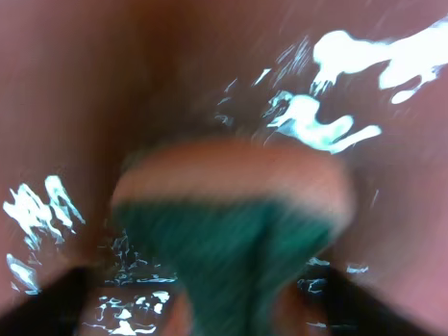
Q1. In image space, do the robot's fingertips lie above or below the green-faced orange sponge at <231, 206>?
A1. Below

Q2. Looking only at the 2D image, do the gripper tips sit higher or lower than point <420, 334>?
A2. Higher

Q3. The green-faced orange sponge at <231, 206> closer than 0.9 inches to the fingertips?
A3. Nope

